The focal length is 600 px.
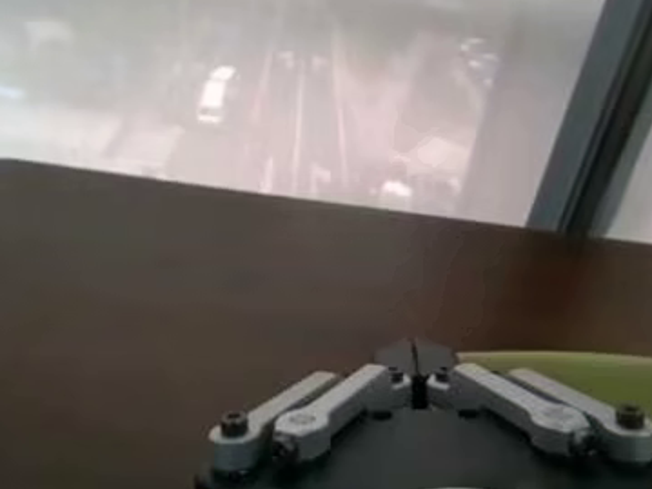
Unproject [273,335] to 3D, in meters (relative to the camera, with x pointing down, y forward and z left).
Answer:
(0.048, 0.328, 0.027)

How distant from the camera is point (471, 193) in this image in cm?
64.3

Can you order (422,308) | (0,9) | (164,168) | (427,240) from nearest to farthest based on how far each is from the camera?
(422,308)
(427,240)
(0,9)
(164,168)

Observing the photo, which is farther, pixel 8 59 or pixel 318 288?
pixel 8 59

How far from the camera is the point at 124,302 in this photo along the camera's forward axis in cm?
33.6

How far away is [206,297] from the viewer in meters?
0.348

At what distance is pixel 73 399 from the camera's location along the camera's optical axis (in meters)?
0.282

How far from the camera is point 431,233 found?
0.432 metres

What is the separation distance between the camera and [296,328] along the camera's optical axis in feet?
1.097

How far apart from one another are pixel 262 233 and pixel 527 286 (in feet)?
0.594

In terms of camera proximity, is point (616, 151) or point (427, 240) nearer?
point (427, 240)

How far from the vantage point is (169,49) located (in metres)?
0.547

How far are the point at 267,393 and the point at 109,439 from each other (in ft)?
0.230

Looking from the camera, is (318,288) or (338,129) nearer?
(318,288)

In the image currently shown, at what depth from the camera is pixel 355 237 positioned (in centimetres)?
41.6

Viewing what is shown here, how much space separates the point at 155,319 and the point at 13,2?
0.353 m

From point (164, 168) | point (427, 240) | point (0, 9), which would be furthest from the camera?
point (164, 168)

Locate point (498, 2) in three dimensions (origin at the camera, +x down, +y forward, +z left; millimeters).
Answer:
(-226, 534, -161)

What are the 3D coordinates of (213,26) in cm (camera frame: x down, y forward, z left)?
(-19.4, 53.7, 9.9)

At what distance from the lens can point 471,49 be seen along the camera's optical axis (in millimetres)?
558

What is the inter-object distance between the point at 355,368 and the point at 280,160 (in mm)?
335

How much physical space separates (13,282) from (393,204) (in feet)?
1.279

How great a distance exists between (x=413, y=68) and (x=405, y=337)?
1.055ft
